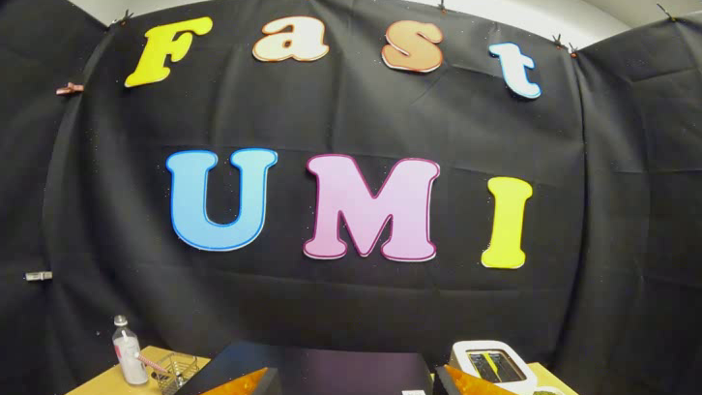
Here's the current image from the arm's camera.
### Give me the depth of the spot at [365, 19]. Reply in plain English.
I'd say 0.954 m.

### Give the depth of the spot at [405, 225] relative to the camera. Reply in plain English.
It's about 0.861 m away.

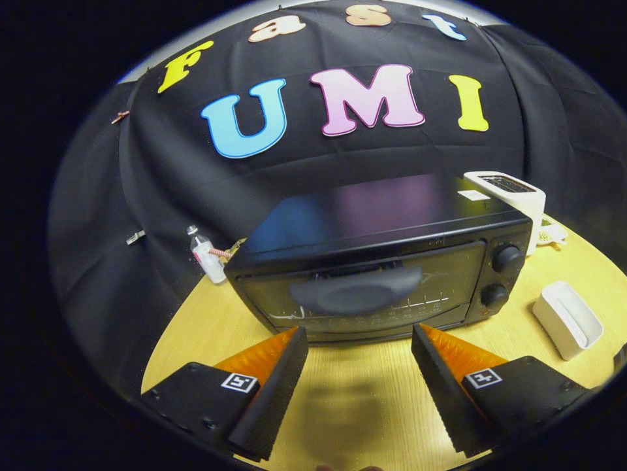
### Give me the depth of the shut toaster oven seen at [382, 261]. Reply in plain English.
I'd say 0.153 m.

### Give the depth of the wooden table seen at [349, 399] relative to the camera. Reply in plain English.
It's about 0.172 m away.

